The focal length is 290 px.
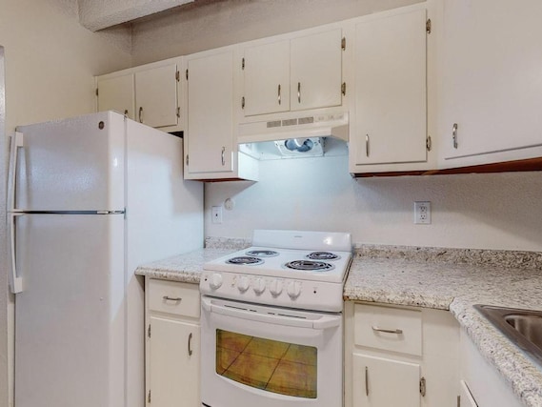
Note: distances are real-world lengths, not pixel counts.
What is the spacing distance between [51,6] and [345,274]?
2.49 meters

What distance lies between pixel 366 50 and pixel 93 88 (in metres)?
1.94

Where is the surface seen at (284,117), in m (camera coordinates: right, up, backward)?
(0.08, 0.49, -1.64)

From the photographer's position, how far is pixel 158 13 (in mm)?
2363

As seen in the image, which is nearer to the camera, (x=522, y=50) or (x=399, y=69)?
(x=522, y=50)

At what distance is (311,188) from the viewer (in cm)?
192

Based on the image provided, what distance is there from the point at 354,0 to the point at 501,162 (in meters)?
1.40

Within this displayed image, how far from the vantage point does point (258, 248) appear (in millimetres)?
1920

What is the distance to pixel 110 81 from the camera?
2108 millimetres

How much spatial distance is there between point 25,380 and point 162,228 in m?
1.12

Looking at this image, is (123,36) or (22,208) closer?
(22,208)

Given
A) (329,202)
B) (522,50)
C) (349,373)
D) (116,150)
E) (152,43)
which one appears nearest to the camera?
(522,50)

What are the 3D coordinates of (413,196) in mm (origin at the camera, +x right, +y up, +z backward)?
(852, 39, -1701)

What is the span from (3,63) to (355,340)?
2363mm

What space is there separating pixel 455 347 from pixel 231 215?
59.7 inches

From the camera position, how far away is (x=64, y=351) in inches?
58.9

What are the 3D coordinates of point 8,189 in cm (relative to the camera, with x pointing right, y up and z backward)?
(-148, 8, -163)

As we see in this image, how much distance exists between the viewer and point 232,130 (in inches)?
69.5

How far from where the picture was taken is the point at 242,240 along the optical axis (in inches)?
82.0

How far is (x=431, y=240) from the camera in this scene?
166 centimetres

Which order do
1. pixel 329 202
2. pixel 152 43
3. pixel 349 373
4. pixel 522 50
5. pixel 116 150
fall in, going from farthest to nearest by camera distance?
pixel 152 43 > pixel 329 202 > pixel 116 150 > pixel 349 373 > pixel 522 50

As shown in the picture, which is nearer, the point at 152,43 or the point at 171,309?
the point at 171,309

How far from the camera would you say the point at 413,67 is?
1.42m
